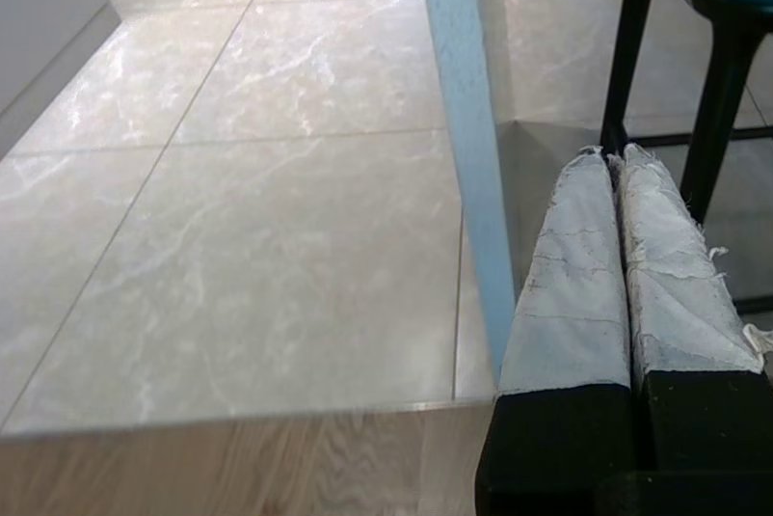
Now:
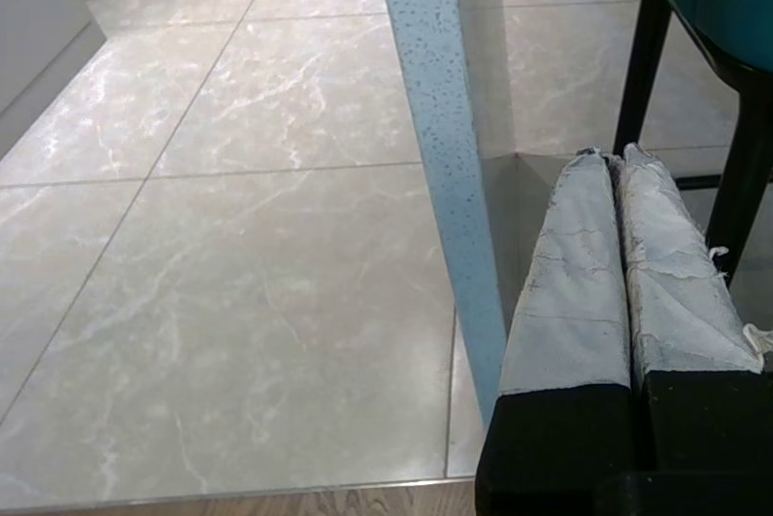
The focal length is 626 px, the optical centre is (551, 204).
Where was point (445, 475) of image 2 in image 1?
[454, 397]
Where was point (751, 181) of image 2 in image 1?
[721, 113]
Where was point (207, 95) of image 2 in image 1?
[220, 71]
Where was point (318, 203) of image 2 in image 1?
[329, 166]
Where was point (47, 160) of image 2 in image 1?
[71, 130]
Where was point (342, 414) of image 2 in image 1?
[357, 348]
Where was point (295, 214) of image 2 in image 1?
[308, 176]
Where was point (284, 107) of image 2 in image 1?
[295, 81]
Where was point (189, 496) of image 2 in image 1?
[218, 418]
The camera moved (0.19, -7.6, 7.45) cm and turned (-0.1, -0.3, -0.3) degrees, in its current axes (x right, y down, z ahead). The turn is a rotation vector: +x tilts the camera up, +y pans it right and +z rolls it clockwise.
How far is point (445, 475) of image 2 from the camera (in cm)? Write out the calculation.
Same point in image 1: (454, 397)
Lens distortion: small
Corrected for the turn = (454, 397) rotated by (0.1, 0.3, 0.3) degrees = (456, 395)
Parallax in y = 395 - 475 = -80 px
Pixels from centre = 395 - 204 = 191 px
Depth = (focal length × move down - pixels from centre × move ahead) / parallax = (626 × (-7.6) - 191 × 7.45) / (-80) = (-4757.6 - 1422.95) / (-80) = -6180.55 / (-80) = 77.3 cm
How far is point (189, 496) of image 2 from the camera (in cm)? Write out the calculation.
Same point in image 1: (218, 418)
Lens distortion: small
Corrected for the turn = (218, 418) rotated by (0.1, 0.3, 0.3) degrees = (221, 414)
Parallax in y = 414 - 496 = -82 px
Pixels from centre = 414 - 204 = 210 px
Depth = (focal length × move down - pixels from centre × move ahead) / parallax = (626 × (-7.6) - 210 × 7.45) / (-82) = (-4757.6 - 1564.5) / (-82) = -6322.1 / (-82) = 77.1 cm
